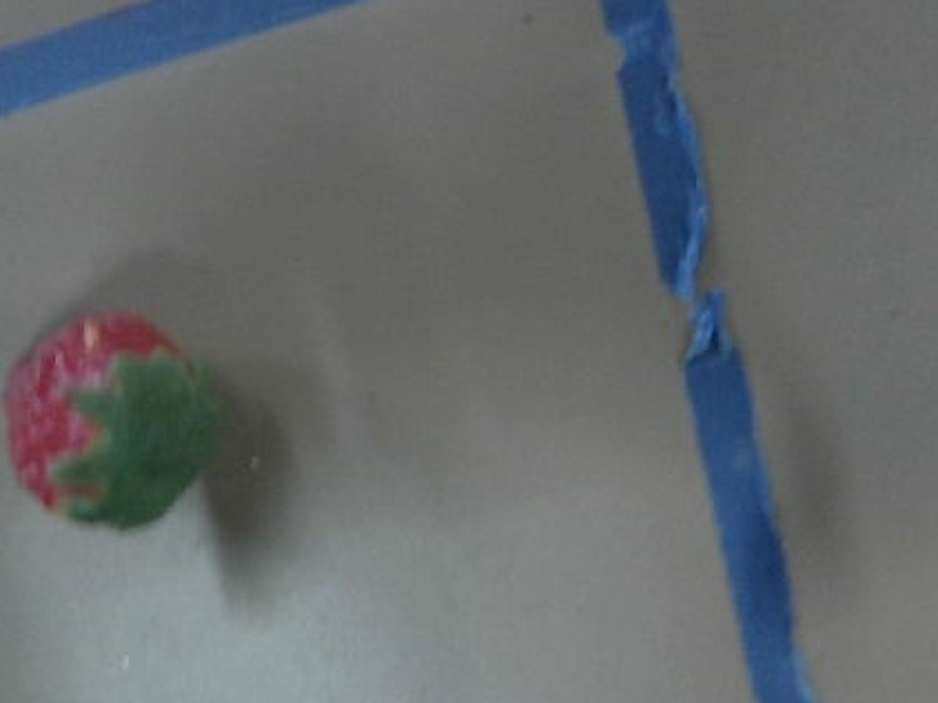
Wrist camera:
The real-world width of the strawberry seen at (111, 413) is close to 3.7 cm.
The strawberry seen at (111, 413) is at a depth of 17.5 cm.
